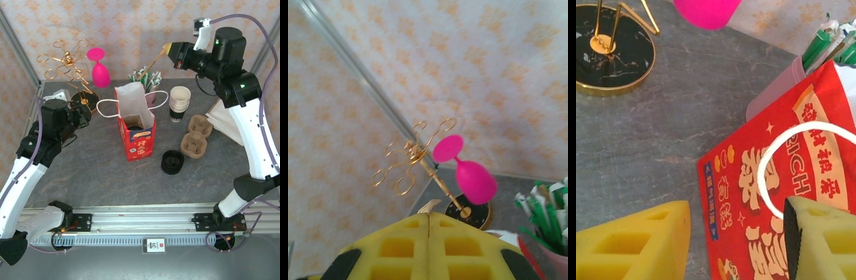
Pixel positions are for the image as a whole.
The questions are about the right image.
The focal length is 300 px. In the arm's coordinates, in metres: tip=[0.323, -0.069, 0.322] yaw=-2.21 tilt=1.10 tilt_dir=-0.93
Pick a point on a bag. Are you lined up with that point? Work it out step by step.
Bag: at (812, 171)
Spot straight below the gripper: (600, 269)
Error right in the picture ≈ 0.116 m
Error up in the picture ≈ 0.062 m
Picture right, in the arm's axes = (cos(yaw), sin(yaw)) = (cos(-2.21), sin(-2.21)) = (-0.597, -0.803)
Picture up, in the arm's axes = (-sin(yaw), cos(yaw)) = (0.803, -0.597)
Move = error right × picture right + error up × picture up = 0.116 × (-0.597, -0.803) + 0.062 × (0.803, -0.597) = (-0.019, -0.130) m
New position = tip + move = (0.323, -0.069) + (-0.019, -0.130) = (0.304, -0.199) m
Length of the move = √((-0.019)² + (-0.130)²) = 0.131 m
Lined up (within 0.02 m)? 0.131 ≥ 0.02, so no
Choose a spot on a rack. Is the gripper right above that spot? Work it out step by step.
Rack: at (597, 46)
Spot straight below the gripper: (600, 269)
Error right in the picture ≈ -0.071 m
Error up in the picture ≈ 0.280 m
Picture right, in the arm's axes = (cos(yaw), sin(yaw)) = (cos(-2.21), sin(-2.21)) = (-0.597, -0.803)
Picture up, in the arm's axes = (-sin(yaw), cos(yaw)) = (0.803, -0.597)
Move = error right × picture right + error up × picture up = -0.071 × (-0.597, -0.803) + 0.280 × (0.803, -0.597) = (0.267, -0.110) m
New position = tip + move = (0.323, -0.069) + (0.267, -0.110) = (0.590, -0.179) m
Length of the move = √(0.267² + (-0.110)²) = 0.289 m
Lined up (within 0.02 m)? 0.289 ≥ 0.02, so no
